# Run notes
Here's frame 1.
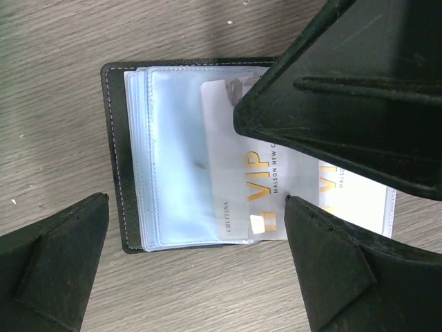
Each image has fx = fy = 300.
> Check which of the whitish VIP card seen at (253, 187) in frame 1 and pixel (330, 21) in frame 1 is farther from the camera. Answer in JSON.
{"value": "whitish VIP card seen at (253, 187) in frame 1"}
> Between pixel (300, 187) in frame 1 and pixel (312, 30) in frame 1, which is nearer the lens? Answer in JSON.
{"value": "pixel (312, 30) in frame 1"}
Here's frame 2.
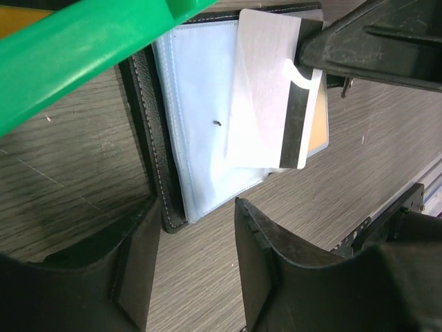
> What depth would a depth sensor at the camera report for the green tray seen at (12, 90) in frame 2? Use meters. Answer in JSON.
{"value_m": 0.043}
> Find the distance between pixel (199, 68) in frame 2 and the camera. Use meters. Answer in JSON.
{"value_m": 0.146}
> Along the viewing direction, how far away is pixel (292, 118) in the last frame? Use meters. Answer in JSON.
{"value_m": 0.179}
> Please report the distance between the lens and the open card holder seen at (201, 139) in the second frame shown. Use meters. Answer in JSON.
{"value_m": 0.154}
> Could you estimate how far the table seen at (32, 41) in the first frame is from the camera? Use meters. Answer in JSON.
{"value_m": 0.139}
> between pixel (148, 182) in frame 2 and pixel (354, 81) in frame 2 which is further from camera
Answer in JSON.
{"value": "pixel (354, 81) in frame 2"}
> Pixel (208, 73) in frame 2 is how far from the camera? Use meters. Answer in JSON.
{"value_m": 0.151}
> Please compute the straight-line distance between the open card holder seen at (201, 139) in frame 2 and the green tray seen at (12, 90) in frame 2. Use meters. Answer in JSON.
{"value_m": 0.113}
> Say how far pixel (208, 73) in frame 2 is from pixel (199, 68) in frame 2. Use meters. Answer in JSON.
{"value_m": 0.006}
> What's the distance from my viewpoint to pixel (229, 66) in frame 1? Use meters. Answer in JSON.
{"value_m": 0.145}
